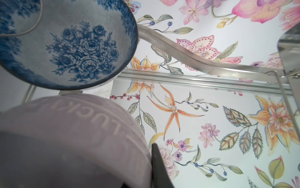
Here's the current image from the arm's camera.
Prompt: Please identify which of the blue floral bowl seen at (x=73, y=45) and the surface at (x=203, y=55) is nearest the camera.
Response: the blue floral bowl seen at (x=73, y=45)

Prompt: Which one is more in the foreground, the surface at (x=49, y=58) or the surface at (x=194, y=49)?
Response: the surface at (x=49, y=58)

Prompt: I need the depth offset of the surface at (x=133, y=74) relative to the surface at (x=70, y=37), please. Round it.
Response: 0.37 m

Prompt: Tell me the distance from the viewpoint to the surface at (x=124, y=82). Round it.
Response: 0.51 m

Prompt: Where along the depth axis is the surface at (x=158, y=158), counting from the camera? Round it.
Response: 0.07 m

